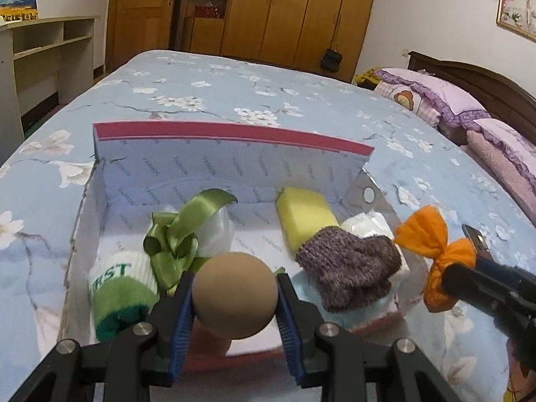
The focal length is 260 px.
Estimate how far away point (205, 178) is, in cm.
24.7
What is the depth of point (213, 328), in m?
0.096
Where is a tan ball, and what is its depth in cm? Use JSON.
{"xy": [235, 291], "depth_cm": 9.3}
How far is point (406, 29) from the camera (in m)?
1.648
